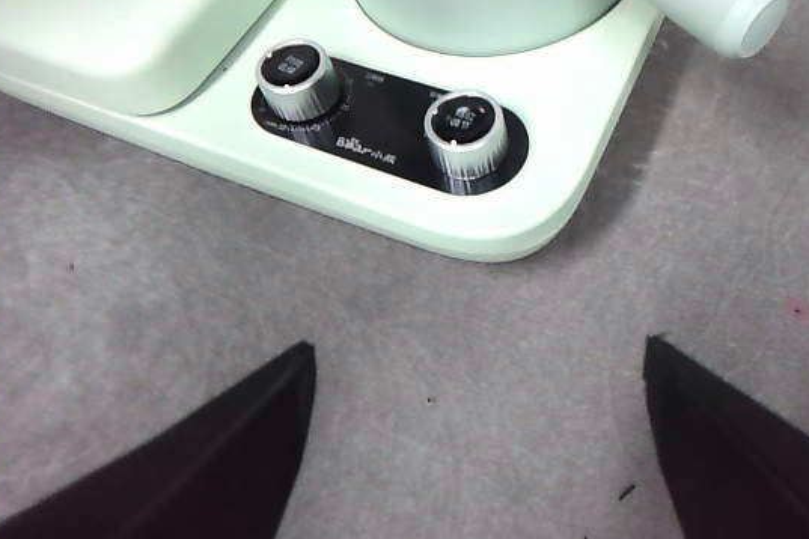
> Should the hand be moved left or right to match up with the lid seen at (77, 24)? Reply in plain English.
It's left for the lid seen at (77, 24).
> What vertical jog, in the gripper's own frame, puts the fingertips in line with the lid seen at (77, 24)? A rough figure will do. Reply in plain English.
3 cm up in the wrist view.
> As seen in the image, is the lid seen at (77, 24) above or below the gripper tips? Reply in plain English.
In the image, the lid seen at (77, 24) is above the gripper tips.
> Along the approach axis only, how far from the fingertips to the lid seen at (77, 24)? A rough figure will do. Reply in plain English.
That'd be 22 cm.
